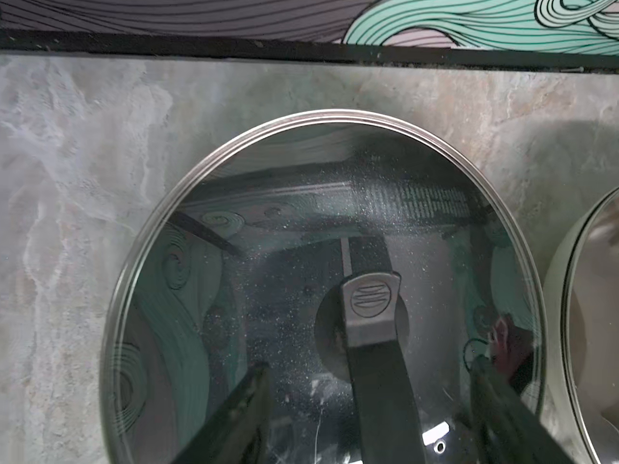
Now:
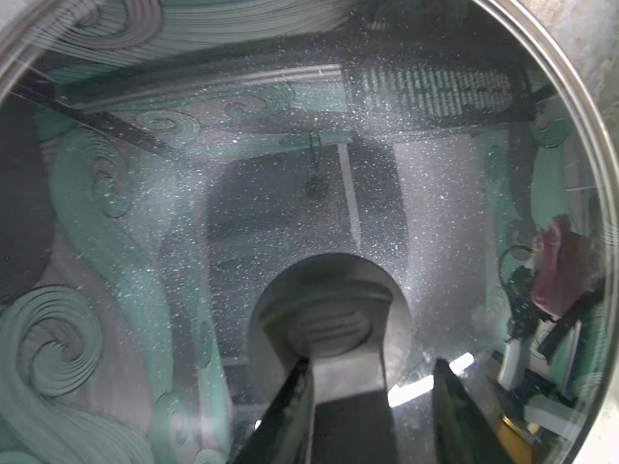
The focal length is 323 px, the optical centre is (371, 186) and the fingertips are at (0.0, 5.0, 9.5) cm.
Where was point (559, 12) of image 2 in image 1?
[489, 153]
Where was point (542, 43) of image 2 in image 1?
[471, 169]
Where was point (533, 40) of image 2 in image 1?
[469, 171]
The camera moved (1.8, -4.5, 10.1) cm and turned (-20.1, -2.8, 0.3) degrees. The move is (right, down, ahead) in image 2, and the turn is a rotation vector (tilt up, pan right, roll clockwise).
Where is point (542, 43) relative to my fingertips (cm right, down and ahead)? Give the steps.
Same point in image 1: (471, 169)
Lens distortion: small
Without the rotation = (471, 169) rotated by (20.1, 2.8, -0.3) degrees = (498, 46)
Parallax in x = 498 - 542 = -44 px
Pixels from centre = 498 - 371 = 127 px
Depth = (focal length * move right - pixels from centre * move ahead) / parallax = (323 * 1.8 - 127 * 10.1) / (-44) = (581.4 - 1282.7) / (-44) = -701.3 / (-44) = 15.9 cm
Right of the camera ~ 8.5 cm
Down from the camera ~ -6.6 cm
Offset = (right, down, depth) - fingertips = (8.5, -6.6, 15.9) - (0.0, 5.0, 9.5) = (8.5, -11.6, 6.4) cm
Is that point where the fingertips would close? no
